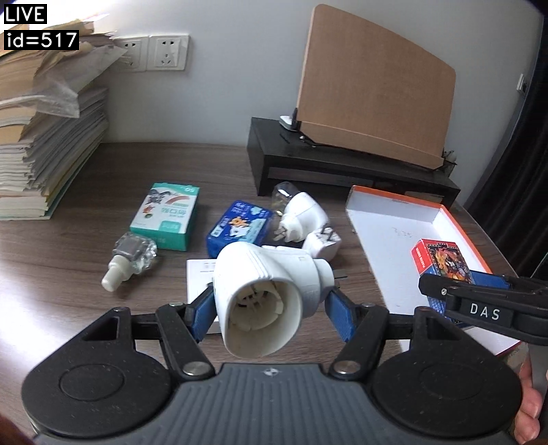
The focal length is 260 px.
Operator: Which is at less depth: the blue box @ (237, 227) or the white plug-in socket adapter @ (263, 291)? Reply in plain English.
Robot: The closer one is the white plug-in socket adapter.
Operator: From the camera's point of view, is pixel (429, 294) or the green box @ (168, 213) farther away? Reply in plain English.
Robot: That's the green box @ (168, 213).
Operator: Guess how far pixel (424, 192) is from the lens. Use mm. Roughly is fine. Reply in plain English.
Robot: Roughly 513 mm from the viewpoint.
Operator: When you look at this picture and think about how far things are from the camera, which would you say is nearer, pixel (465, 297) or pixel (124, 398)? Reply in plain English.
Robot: It looks like pixel (124, 398) is nearer.
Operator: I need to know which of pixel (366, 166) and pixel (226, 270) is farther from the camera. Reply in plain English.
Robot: Pixel (366, 166), by depth.
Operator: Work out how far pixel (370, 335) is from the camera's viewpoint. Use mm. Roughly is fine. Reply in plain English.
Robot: Estimated at 75 mm.
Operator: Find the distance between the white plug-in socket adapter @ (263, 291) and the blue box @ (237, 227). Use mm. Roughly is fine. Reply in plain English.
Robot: Roughly 182 mm in a straight line.
